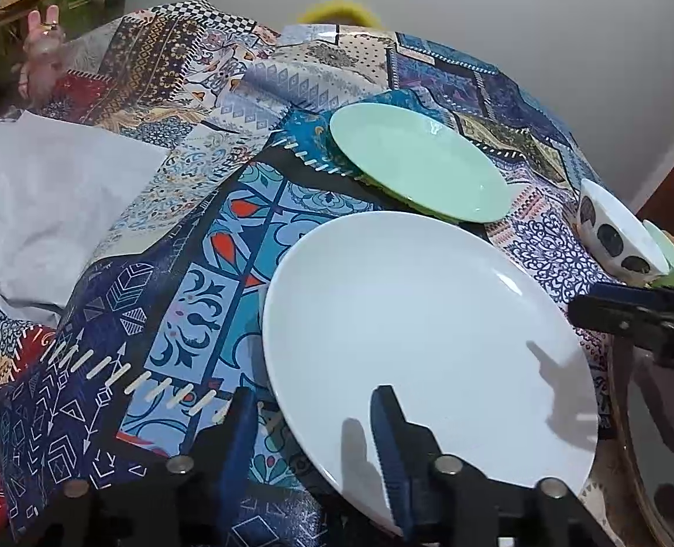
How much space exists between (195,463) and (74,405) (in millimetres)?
89

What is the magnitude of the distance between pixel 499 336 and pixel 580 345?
0.076 metres

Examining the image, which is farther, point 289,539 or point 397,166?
point 397,166

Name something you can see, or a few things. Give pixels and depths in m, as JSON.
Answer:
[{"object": "white plate", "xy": [421, 338], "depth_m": 0.183}]

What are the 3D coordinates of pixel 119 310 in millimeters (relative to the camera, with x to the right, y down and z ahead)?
(-102, 16, 147)

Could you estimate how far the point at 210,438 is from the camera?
0.083 metres

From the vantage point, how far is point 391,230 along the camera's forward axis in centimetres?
21.1

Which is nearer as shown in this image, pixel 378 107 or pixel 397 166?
pixel 397 166

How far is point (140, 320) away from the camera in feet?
0.482

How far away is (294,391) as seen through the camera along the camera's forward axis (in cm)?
12.7

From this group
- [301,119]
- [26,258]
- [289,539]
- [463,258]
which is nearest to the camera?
[289,539]

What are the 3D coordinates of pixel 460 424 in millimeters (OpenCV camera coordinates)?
(59, 70, 152)

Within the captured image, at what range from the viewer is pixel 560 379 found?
6.93 inches

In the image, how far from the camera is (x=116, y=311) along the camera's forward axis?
0.478ft

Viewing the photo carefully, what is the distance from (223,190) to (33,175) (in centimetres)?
35.4

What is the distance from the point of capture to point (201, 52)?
620 millimetres

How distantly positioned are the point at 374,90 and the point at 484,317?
1.416ft

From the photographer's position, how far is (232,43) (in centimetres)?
62.5
